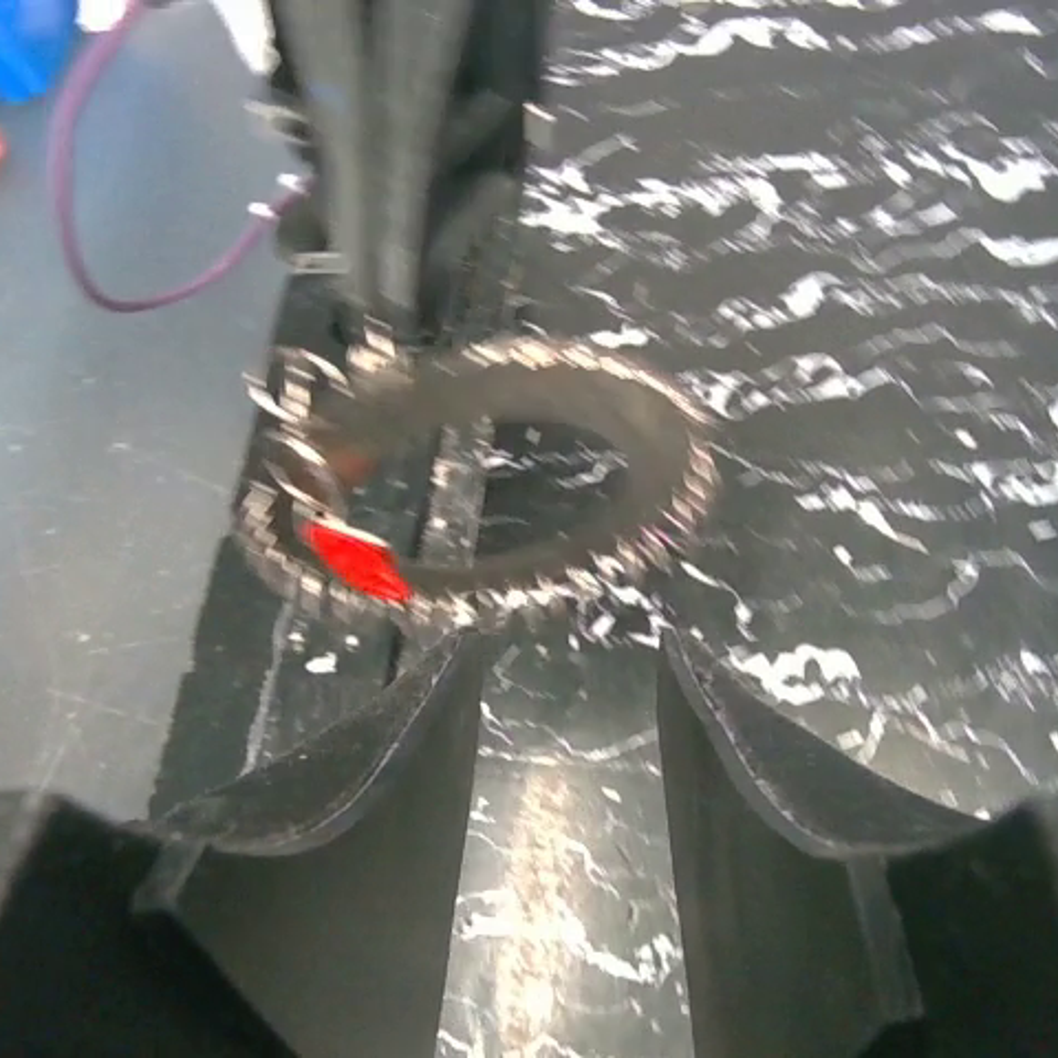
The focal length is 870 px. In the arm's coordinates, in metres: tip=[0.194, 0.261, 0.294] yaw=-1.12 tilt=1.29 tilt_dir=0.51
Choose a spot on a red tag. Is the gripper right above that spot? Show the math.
Red tag: pixel (358, 560)
Spot straight below the gripper: (677, 823)
Offset right in the image ≈ -0.068 m
Offset up in the image ≈ 0.045 m
Image right, in the arm's axes = (cos(yaw), sin(yaw)) = (cos(-1.12), sin(-1.12)) = (0.436, -0.900)
Image up, in the arm's axes = (-sin(yaw), cos(yaw)) = (0.900, 0.436)
Move = offset right * image right + offset up * image up = -0.068 * (0.436, -0.900) + 0.045 * (0.900, 0.436) = (0.011, 0.081) m
New position = tip + move = (0.194, 0.261) + (0.011, 0.081) = (0.205, 0.342) m
Length of the move = sqrt(0.011^2 + 0.081^2) = 0.082 m
Lined up (within 0.02 m)? 0.082 >= 0.02, so no
